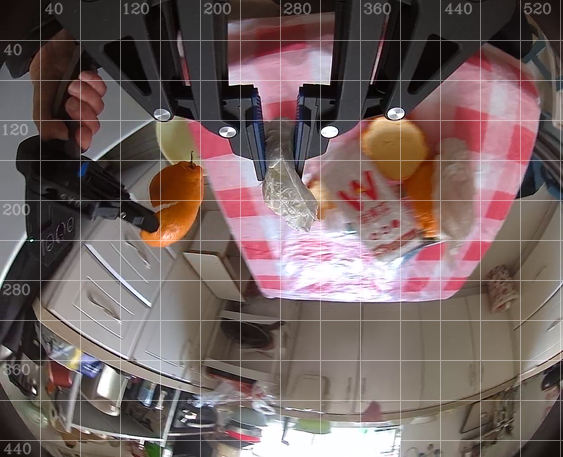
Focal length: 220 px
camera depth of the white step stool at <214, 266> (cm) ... 84
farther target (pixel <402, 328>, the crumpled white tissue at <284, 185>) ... pixel <402, 328>
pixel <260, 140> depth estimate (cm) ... 9
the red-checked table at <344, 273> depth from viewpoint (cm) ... 42
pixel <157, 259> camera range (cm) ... 70
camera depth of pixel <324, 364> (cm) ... 97
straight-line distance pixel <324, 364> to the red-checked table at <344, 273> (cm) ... 85
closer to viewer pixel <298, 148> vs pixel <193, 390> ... pixel <298, 148>
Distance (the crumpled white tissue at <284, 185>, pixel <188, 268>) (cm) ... 89
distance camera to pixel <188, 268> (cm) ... 87
